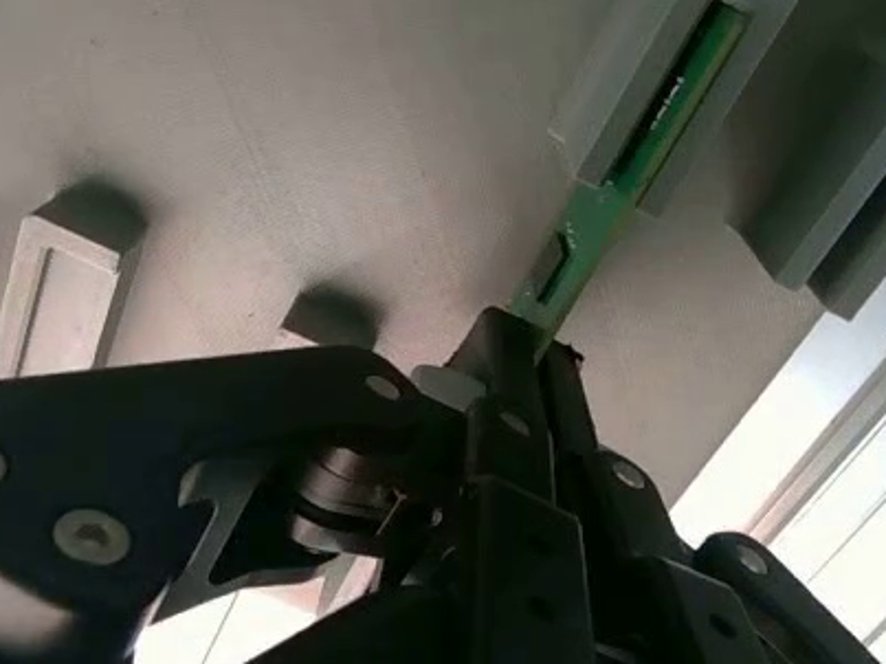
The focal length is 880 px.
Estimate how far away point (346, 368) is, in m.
0.12
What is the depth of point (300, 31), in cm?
14.3
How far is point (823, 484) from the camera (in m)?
0.19
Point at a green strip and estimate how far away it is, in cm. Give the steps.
Location: (599, 209)
Opposite edges: (527, 319), (729, 7)
Size in the image = sqrt((729 - 527)^2 + (319 - 7)^2) = 372 px
True size: about 6.0 cm
Depth = focal length * true size / size in the image = 880 * 6.0 / 372 = 14.2 cm
